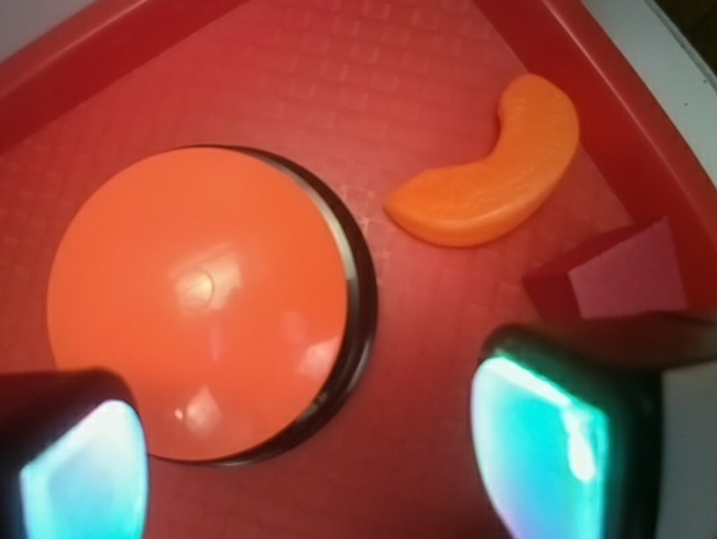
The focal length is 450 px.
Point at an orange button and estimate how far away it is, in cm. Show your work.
Location: (201, 277)
Edge pixels: (96, 194), (316, 398)
Size in pixels = sqrt((316 - 96)^2 + (398 - 194)^2) = 300 px
True size: about 6.9 cm
Depth = focal length * true size / size in pixels = 450 * 6.9 / 300 = 10.3 cm
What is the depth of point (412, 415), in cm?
12.3
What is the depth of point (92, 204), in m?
0.104
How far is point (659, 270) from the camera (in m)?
0.103
